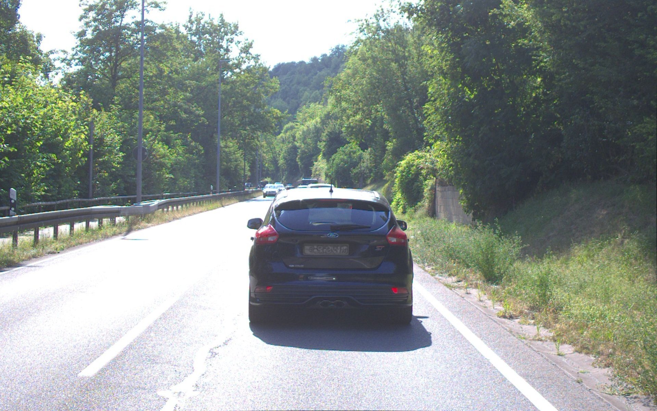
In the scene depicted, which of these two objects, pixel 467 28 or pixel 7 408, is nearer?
pixel 7 408

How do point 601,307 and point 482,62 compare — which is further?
point 482,62

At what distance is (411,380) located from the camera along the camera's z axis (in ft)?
30.0

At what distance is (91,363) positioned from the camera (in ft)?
32.2

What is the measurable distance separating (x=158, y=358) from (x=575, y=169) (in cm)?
1967

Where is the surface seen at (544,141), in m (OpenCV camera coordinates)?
(5.24, -1.41, 28.14)

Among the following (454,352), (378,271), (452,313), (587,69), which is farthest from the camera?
(587,69)

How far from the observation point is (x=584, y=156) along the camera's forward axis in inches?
1064

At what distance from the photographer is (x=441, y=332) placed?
12.1 meters

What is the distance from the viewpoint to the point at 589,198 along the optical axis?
80.7 ft

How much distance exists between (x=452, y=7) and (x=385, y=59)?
129 ft

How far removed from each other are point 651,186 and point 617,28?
3.75 meters

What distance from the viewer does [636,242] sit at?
56.0 ft

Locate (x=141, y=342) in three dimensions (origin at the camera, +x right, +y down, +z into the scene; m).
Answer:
(-1.75, 1.33, 11.10)

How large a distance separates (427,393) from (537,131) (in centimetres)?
2102

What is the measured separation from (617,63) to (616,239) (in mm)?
2940

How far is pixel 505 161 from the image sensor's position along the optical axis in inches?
1141

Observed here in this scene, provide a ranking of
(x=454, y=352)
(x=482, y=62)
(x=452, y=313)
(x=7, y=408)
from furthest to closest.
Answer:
(x=482, y=62) > (x=452, y=313) > (x=454, y=352) > (x=7, y=408)

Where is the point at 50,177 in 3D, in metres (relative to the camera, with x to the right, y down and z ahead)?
(-8.86, -0.74, 37.61)

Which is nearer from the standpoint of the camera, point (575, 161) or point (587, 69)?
point (587, 69)

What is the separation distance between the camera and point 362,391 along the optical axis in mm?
8578

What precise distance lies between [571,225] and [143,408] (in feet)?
52.3

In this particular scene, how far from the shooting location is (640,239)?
1760 centimetres
